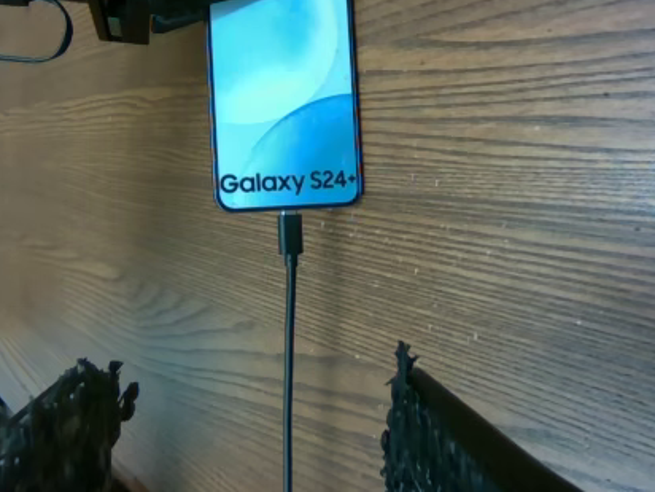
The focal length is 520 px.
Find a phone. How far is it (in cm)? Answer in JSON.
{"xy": [280, 32], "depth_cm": 26.3}
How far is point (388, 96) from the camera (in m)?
0.256
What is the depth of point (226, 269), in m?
0.353
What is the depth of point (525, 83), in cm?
20.8
